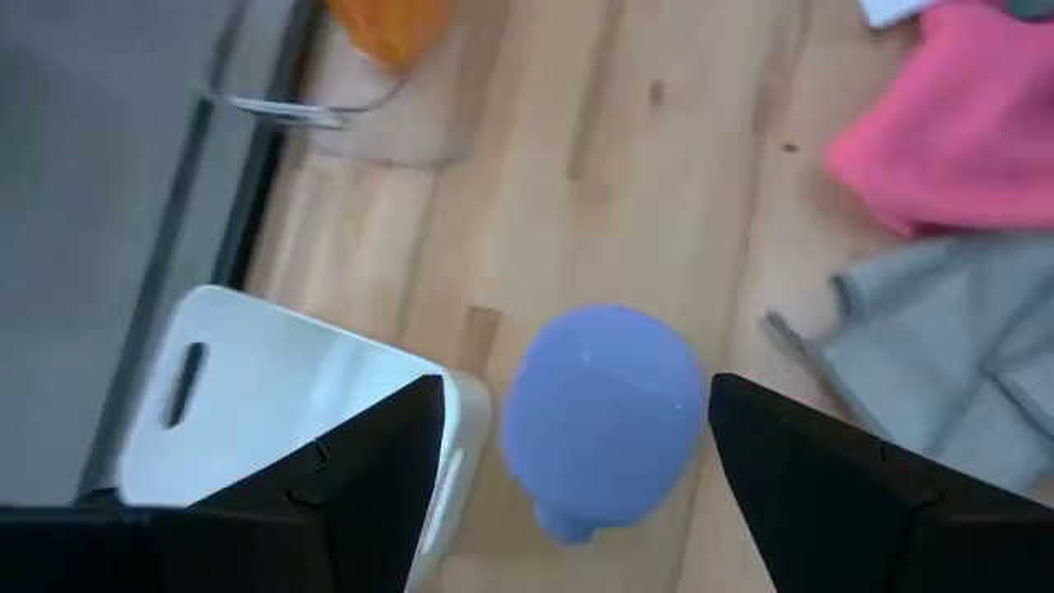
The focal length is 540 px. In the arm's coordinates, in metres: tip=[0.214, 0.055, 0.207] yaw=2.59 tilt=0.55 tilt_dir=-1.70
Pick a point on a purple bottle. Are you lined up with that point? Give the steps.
Purple bottle: at (601, 414)
Spot straight below the gripper: (598, 391)
Error right in the picture ≈ 0.001 m
Error up in the picture ≈ -0.005 m
Picture right, in the arm's axes = (cos(yaw), sin(yaw)) = (cos(2.59), sin(2.59)) = (-0.852, 0.524)
Picture up, in the arm's axes = (-sin(yaw), cos(yaw)) = (-0.524, -0.852)
Move = error right * picture right + error up * picture up = 0.001 * (-0.852, 0.524) + (-0.005) * (-0.524, -0.852) = (0.002, 0.005) m
New position = tip + move = (0.214, 0.055) + (0.002, 0.005) = (0.216, 0.060) m
Distance to move = sqrt(0.002^2 + 0.005^2) = 0.005 m
Lined up (within 0.02 m)? 0.005 < 0.02, so yes
